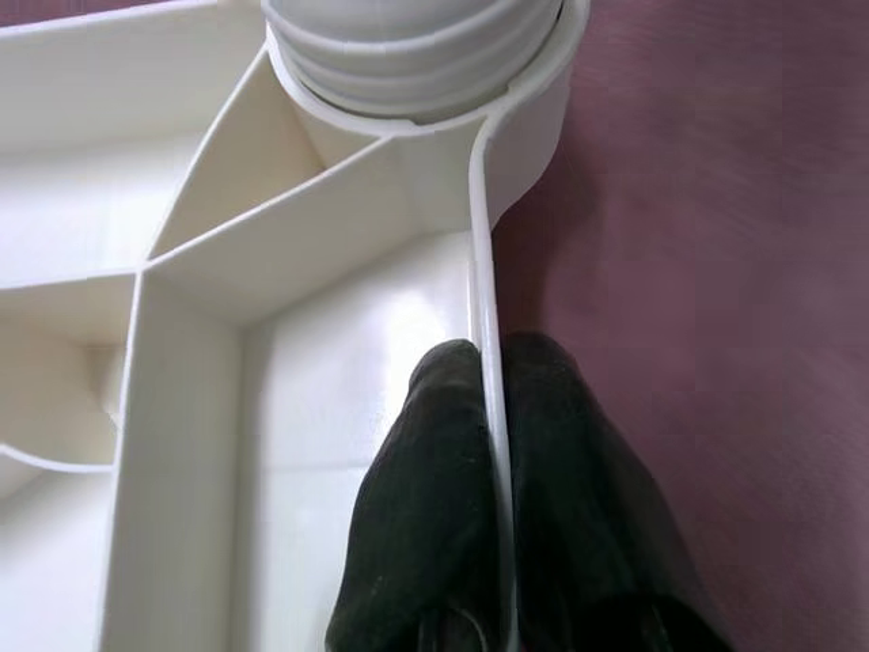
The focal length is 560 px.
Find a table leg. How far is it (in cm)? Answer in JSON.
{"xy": [409, 56], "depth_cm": 8.4}
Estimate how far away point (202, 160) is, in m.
0.125
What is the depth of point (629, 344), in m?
0.119
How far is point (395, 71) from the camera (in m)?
0.088
